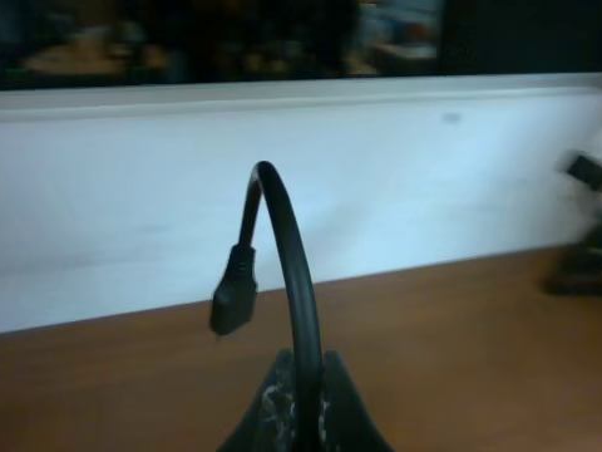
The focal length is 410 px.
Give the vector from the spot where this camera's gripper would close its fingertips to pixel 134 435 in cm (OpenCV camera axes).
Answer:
(-23.1, 25.4, 46.9)

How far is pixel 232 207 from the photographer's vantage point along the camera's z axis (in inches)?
27.82

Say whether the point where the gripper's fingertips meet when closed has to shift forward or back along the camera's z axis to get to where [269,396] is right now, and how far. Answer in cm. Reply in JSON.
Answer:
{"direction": "back", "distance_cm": 2.5}

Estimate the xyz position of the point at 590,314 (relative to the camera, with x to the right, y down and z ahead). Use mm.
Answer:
(576, 176, 781)

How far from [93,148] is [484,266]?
31.80 inches

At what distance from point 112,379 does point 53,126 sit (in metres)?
0.385

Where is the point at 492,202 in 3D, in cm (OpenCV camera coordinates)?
(41.2, -5.0, 85.8)

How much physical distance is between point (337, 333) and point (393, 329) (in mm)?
103

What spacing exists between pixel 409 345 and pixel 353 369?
0.116 m

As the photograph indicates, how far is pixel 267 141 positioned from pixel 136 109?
0.197 m

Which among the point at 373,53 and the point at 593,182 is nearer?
the point at 593,182

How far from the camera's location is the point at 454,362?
67.7 cm

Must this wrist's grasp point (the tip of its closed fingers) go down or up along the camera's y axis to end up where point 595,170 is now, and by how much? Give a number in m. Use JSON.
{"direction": "up", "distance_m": 0.086}

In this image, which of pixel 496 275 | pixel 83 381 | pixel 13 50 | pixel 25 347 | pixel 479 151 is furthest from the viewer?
pixel 496 275

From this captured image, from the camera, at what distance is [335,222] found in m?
0.778

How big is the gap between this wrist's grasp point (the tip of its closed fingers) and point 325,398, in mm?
26

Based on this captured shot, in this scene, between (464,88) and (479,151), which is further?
(479,151)

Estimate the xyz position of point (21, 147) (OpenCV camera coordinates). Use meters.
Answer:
(-0.386, -0.109, 0.575)

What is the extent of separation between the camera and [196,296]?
787 millimetres

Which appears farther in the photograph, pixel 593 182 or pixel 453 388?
pixel 453 388

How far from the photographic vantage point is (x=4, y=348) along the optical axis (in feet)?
2.257

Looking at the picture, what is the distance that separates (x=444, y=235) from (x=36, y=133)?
755mm

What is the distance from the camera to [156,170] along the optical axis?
63.9 cm

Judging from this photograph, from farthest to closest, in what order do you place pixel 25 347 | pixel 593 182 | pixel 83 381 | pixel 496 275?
pixel 496 275 > pixel 25 347 > pixel 83 381 > pixel 593 182

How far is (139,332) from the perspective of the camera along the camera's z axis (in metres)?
0.725

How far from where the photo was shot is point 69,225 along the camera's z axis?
64.9 centimetres

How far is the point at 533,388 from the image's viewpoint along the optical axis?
0.632 meters
